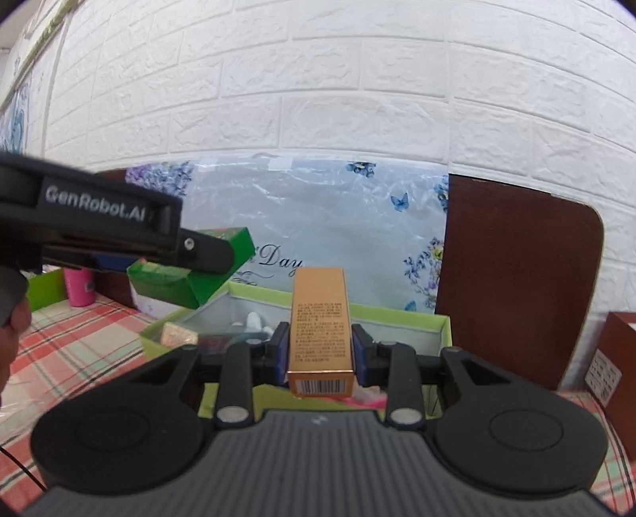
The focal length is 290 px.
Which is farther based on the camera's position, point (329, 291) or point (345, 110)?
point (345, 110)

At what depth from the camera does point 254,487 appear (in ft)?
0.120

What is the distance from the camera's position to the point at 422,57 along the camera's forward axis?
0.268 metres

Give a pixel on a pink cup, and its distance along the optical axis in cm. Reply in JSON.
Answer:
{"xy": [79, 286], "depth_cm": 43.7}

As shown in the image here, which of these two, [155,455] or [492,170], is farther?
[492,170]

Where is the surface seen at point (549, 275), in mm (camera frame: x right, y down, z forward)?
(258, 20, 255)

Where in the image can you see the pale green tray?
[441, 329]

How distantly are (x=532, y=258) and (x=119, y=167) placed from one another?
0.648 metres

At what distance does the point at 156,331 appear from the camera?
254 mm

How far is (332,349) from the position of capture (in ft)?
0.396

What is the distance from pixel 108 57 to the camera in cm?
40.5

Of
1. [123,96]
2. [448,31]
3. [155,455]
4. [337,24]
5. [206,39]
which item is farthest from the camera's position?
[123,96]

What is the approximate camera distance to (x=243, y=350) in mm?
88

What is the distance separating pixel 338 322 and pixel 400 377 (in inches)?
2.43

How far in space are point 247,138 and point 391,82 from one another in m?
0.193

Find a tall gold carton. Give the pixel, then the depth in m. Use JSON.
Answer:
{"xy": [320, 329], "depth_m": 0.131}

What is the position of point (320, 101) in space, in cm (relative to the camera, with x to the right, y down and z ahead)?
(0.3, -18.5, 31.7)

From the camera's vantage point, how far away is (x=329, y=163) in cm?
31.2

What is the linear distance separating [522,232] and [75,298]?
0.727 meters

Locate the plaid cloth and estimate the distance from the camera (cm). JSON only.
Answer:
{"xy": [92, 357], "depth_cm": 30.0}

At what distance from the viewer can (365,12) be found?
0.270 metres
